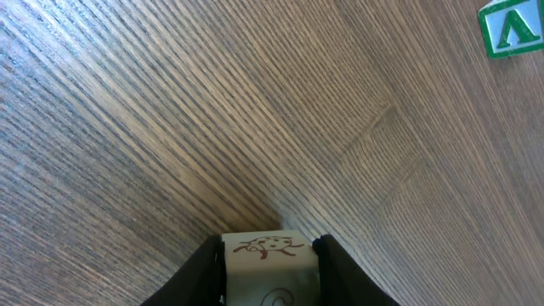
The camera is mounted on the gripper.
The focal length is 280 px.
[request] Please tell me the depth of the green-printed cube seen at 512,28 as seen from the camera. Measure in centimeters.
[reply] 14.6cm
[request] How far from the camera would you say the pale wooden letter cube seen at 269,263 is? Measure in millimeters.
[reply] 81mm
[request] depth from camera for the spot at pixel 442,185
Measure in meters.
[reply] 0.158m
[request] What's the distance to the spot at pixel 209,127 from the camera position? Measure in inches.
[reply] 4.0in
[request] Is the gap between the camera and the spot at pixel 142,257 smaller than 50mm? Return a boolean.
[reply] false
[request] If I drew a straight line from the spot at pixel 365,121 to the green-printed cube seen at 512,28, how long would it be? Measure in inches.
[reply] 3.9in
